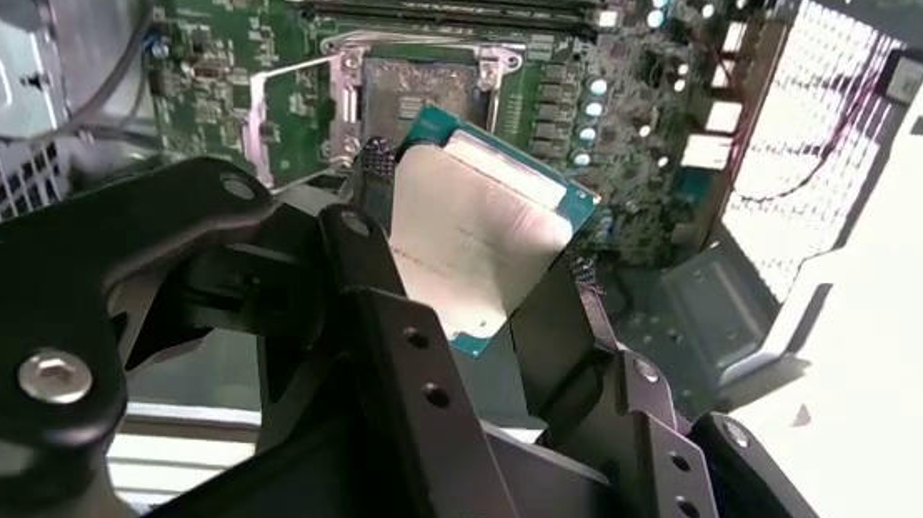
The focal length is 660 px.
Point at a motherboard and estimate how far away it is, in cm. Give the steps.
Position in the image: (540, 12)
Edges: (150, 74), (710, 74)
Span in pixels = 710 - 150 = 560 px
Actual span ~ 28.9 cm
Distance = focal length * actual span / span in pixels = 660 * 28.9 / 560 = 34.1 cm
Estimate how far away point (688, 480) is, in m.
0.089
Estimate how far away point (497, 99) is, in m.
0.344
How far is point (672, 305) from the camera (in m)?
0.338
